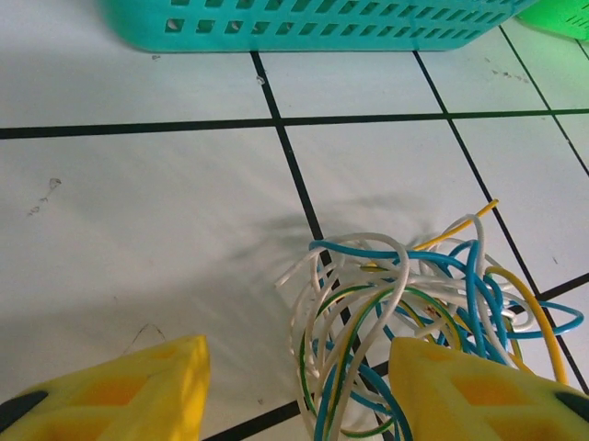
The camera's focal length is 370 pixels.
(1) What left-right and up-down translation of the end effector aligns it with the teal basket at (154, 25), leaving depth alone? I need it in inches. No need to be exact. Answer in a sentence.
Solution: You'd go 2 inches to the left and 3 inches up.
(2) What left-right and up-down translation of the end effector aligns it with the green basket at (565, 17), leaving depth alone? I need it in inches. No need to be exact. Answer in a sentence.
Solution: You'd go 8 inches to the right and 3 inches up.
(3) Ignoring left-right and up-down, how far ahead of the fingers along the gripper's pointing direction is the green basket at (565, 17)? I need it in inches. No need to be exact. Tell me briefly.
Solution: Around 9 inches to go.
